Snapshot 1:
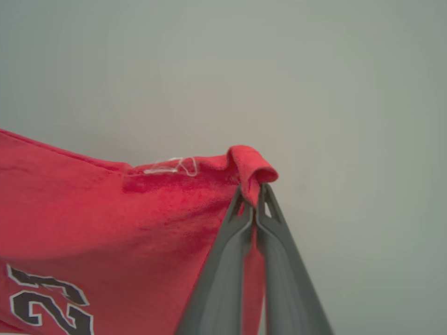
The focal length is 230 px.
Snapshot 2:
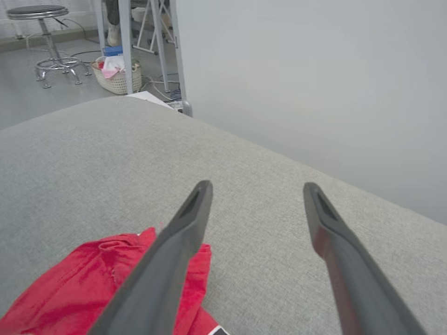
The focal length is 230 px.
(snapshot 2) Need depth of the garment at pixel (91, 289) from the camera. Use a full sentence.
The garment at pixel (91, 289) has a depth from the camera of 8.0 in.

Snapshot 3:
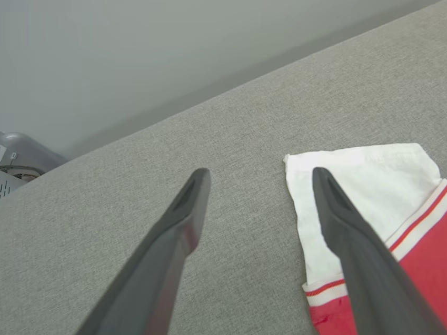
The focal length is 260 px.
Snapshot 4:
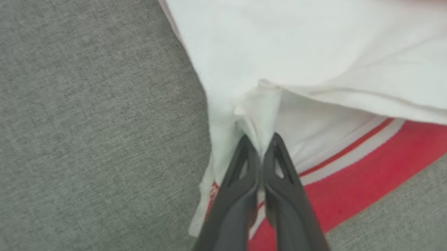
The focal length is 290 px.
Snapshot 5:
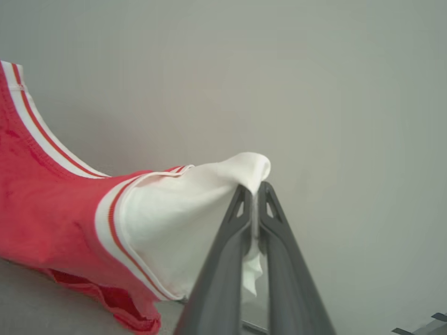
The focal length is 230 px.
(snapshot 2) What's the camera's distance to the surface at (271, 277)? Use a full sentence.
The distance between the lens and the surface at (271, 277) is 9.4 in.

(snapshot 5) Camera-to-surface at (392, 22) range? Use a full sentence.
The range from the camera to the surface at (392, 22) is 8.5 in.

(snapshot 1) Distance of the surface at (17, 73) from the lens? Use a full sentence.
The picture puts the surface at (17, 73) at a depth of 13.5 in.

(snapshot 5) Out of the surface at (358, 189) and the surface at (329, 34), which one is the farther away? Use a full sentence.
Of the two, the surface at (358, 189) and the surface at (329, 34), the farther is the surface at (358, 189).

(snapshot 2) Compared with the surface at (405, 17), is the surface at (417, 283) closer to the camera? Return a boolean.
True

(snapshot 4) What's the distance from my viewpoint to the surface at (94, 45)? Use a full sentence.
The surface at (94, 45) appears at a camera distance of 5.0 in.

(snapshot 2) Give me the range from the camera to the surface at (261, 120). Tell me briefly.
The surface at (261, 120) sits 27.4 in from the camera.

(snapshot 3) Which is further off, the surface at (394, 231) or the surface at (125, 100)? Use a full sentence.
Out of the surface at (394, 231) and the surface at (125, 100), the one further from the camera is the surface at (125, 100).

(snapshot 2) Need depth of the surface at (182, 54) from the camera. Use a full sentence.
The picture puts the surface at (182, 54) at a depth of 31.0 in.

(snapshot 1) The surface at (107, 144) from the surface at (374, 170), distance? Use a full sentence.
In the real scene, the surface at (107, 144) and the surface at (374, 170) are separated by 14.5 in, point to point.

